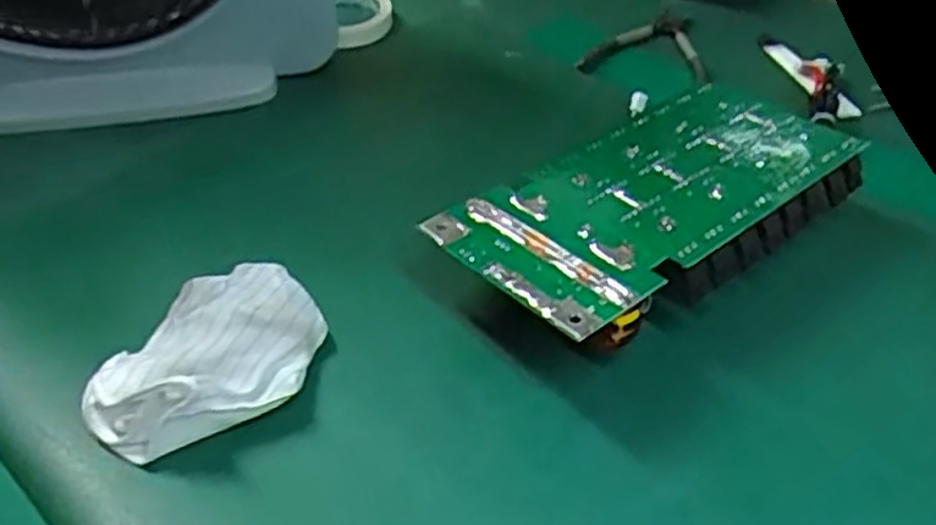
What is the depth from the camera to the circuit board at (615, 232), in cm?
50.6
